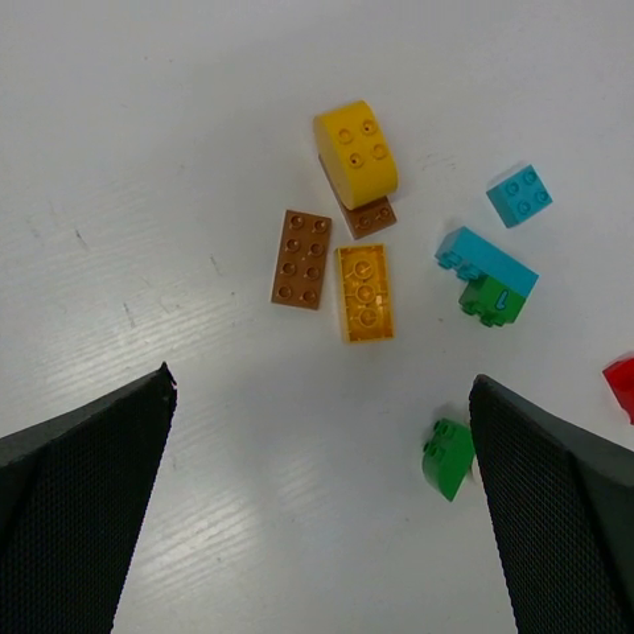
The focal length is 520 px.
Prompt: So in this frame, is the gripper off to the left or the right of the yellow brick at (354, 148)?
(A) left
(B) right
Response: (A)

Prompt: With the small teal brick at (521, 194) as reference, select right or left: where is the yellow brick at (354, 148) in the image?
(A) right
(B) left
Response: (B)

Prompt: Would moving the gripper ahead by 0.37 meters leave its fingertips short of the yellow brick at (354, 148)?
(A) Yes
(B) No
Response: (B)

